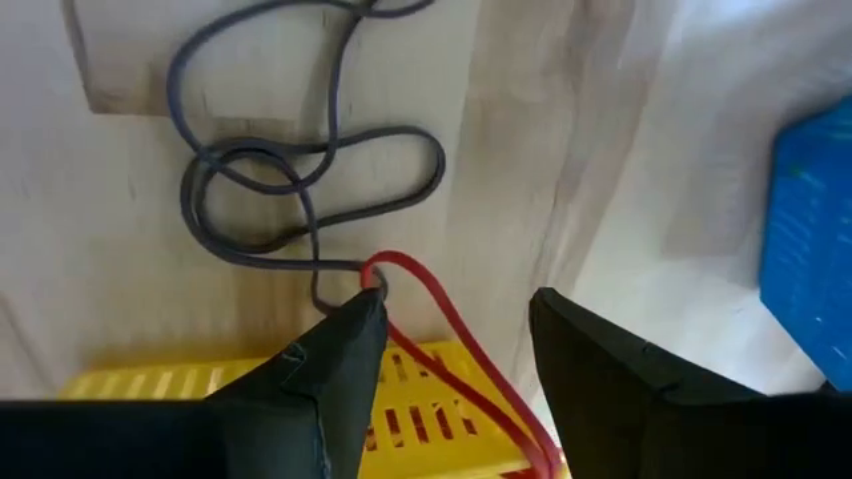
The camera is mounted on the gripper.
### how much further does the gripper need to advance to be level with the blue basket at (806, 272)
Tell me briefly.
Around 44 mm to go.

### Measure how far the yellow basket at (433, 438) sits above or below the gripper's centerline in the wrist view. Tell me briefly.
Move 37 mm down.

### Looking down from my wrist, is the blue basket at (806, 272) off to my left? True or false?
false

### Which way, and how far, should the hand shift sideways to be centered on the yellow basket at (433, 438)? Tell me briefly.
About 8 mm left, I think.

